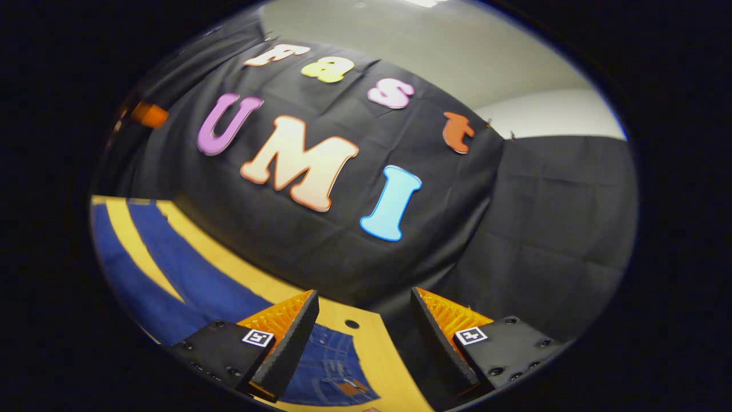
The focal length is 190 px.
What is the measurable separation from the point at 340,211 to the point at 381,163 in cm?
27.0

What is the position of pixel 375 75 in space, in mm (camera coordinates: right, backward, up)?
(43, -703, 790)

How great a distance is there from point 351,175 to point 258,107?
1.802 feet

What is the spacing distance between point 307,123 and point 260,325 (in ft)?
2.48

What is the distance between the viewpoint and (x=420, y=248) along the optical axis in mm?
752

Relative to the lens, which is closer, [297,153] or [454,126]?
[297,153]

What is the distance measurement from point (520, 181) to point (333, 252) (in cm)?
107.7

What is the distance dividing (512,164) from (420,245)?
0.84 meters

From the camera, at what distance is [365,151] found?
69.6 cm

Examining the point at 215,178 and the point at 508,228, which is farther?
the point at 508,228

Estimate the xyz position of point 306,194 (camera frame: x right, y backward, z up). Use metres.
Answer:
(-0.222, -0.647, 0.068)

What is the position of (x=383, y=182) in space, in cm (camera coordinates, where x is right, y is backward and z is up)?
(6.5, -71.5, 12.7)

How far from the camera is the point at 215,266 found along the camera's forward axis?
425 millimetres

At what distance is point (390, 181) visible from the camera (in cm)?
72.1

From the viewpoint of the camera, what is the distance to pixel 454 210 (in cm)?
79.2

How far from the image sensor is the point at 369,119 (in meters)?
0.70

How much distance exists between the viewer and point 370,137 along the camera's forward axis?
0.70 meters

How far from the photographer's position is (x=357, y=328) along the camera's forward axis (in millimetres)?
532

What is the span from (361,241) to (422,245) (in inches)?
10.67

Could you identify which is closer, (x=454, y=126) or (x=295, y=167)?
(x=295, y=167)

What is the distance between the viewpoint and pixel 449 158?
2.639 ft
